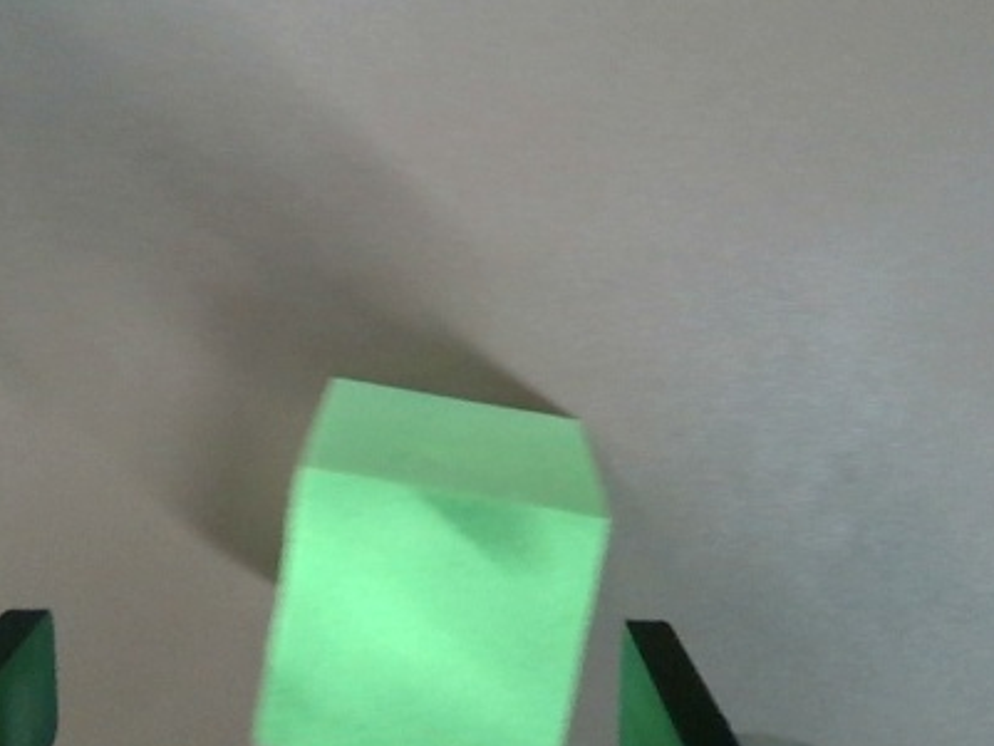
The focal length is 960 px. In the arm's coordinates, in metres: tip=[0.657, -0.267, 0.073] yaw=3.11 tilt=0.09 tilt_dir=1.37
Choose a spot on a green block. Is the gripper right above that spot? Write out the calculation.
Green block: pixel (427, 591)
Spot straight below the gripper: (343, 634)
Gap right in the picture ≈ 0.016 m
Gap up in the picture ≈ 0.009 m
Picture right, in the arm's axes = (cos(yaw), sin(yaw)) = (cos(3.11), sin(3.11)) = (-1.000, 0.032)
Picture up, in the arm's axes = (-sin(yaw), cos(yaw)) = (-0.032, -1.000)
Move = gap right × picture right + gap up × picture up = 0.016 × (-1.000, 0.032) + 0.009 × (-0.032, -1.000) = (-0.016, -0.008) m
New position = tip + move = (0.657, -0.267) + (-0.016, -0.008) = (0.641, -0.275) m
Distance to move = √((-0.016)² + (-0.008)²) = 0.018 m
Lined up (within 0.02 m)? 0.018 < 0.02, so yes
